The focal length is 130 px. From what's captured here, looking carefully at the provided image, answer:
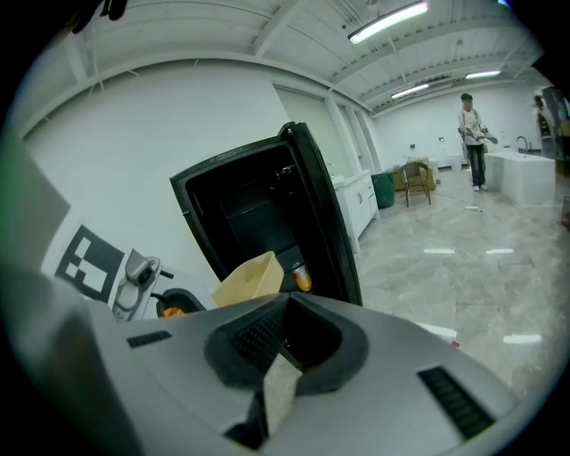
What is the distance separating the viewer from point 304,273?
0.538 m

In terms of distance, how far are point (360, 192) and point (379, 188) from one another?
102.1 cm

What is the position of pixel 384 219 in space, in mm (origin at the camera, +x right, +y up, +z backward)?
(1457, 109, -1773)

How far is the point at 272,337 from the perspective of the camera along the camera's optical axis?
0.250 feet

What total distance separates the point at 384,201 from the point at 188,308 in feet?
9.117

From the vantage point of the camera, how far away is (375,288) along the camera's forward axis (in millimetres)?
865

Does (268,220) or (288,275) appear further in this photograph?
(268,220)

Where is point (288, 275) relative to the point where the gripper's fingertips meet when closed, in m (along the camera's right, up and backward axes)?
(0.010, -0.160, -0.461)

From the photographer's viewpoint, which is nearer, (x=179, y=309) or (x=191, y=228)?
(x=179, y=309)

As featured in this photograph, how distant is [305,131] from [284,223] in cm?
46.6

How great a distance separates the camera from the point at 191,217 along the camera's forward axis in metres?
0.307

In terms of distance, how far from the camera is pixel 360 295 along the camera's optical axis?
0.451 metres

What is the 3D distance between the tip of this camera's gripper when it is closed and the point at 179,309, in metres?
0.134

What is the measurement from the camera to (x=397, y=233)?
133.6cm

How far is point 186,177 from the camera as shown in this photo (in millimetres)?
290

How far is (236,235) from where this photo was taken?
0.633 m

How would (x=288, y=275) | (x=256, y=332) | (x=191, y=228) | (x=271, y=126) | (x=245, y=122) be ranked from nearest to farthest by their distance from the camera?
1. (x=256, y=332)
2. (x=191, y=228)
3. (x=288, y=275)
4. (x=245, y=122)
5. (x=271, y=126)

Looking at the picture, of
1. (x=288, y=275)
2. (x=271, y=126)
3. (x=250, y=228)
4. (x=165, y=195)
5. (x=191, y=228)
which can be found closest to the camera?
(x=191, y=228)

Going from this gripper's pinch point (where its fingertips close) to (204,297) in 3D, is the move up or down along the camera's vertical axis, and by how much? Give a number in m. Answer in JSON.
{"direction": "down", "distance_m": 0.035}

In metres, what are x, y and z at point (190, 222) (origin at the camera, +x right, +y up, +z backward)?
(-0.254, 0.012, -0.308)

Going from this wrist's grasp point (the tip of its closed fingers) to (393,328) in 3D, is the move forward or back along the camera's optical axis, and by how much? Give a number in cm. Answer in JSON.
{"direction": "back", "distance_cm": 5.9}

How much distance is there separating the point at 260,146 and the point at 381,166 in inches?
178.45

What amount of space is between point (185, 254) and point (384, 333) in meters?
1.142

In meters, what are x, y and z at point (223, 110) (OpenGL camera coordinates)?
(-0.605, 1.092, -0.964)

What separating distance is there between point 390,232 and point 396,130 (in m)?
4.237

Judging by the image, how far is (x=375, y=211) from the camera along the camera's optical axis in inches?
69.11

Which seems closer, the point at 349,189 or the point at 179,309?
the point at 179,309
